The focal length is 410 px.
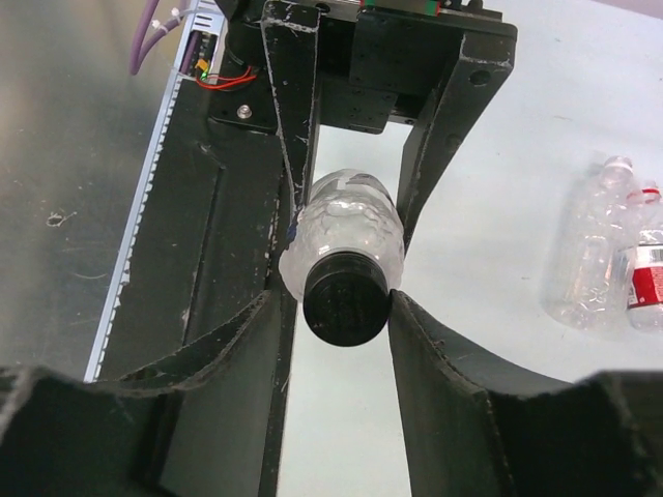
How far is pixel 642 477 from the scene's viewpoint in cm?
3.0

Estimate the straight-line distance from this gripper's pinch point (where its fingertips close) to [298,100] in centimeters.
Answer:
8.9

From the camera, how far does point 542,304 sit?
0.420 meters

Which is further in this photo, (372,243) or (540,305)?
(540,305)

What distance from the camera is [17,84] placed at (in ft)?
1.267

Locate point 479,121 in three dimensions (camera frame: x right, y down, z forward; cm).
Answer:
(17.4, -15.8, 49.1)

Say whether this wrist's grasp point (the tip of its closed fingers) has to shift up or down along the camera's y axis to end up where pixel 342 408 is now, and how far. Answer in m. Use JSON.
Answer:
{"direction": "down", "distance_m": 0.119}

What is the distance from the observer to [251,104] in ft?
1.392

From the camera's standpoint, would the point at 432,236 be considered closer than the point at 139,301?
No

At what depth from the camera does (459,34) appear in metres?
0.154

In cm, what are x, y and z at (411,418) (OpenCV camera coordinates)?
(1.9, 4.1, 9.9)

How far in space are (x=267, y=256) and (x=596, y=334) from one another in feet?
1.145

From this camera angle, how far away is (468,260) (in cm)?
42.1

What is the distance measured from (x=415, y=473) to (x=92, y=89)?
45.6cm

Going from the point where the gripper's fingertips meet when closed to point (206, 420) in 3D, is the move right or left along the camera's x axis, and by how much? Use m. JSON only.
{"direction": "left", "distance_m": 0.020}

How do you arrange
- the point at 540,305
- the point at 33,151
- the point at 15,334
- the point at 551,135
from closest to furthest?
the point at 15,334 < the point at 33,151 < the point at 540,305 < the point at 551,135

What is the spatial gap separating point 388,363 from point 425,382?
0.296 meters

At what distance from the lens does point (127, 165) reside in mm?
380

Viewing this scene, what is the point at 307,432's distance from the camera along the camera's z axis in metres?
0.336

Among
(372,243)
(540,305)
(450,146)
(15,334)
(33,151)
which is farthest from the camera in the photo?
(540,305)

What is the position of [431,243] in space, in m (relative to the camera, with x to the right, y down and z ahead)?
(0.099, -0.007, 0.419)

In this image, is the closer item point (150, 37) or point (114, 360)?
point (114, 360)

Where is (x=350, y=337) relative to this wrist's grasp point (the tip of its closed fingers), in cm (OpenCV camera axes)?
(0.6, 1.2, -1.2)

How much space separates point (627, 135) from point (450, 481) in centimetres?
62.1

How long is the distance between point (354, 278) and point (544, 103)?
1.685ft

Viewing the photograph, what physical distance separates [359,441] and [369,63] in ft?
0.961

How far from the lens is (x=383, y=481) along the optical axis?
333mm
